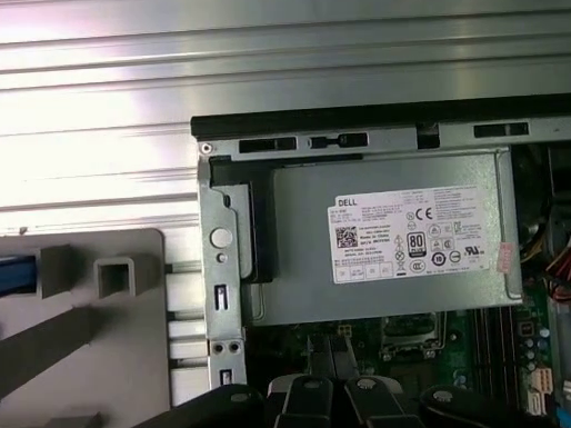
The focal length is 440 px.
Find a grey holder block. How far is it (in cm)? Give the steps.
Location: (132, 274)
Edges: (94, 279), (157, 273)
Size in pixels = √((157 − 94)² + (279 − 273)²) = 63 px
Real size ≈ 5.1 cm
Depth = focal length × real size ÷ size in pixels = 440 × 5.1 ÷ 63 = 35.6 cm
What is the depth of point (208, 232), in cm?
19.9
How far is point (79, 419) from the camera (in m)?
0.347
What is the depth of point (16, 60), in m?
0.376
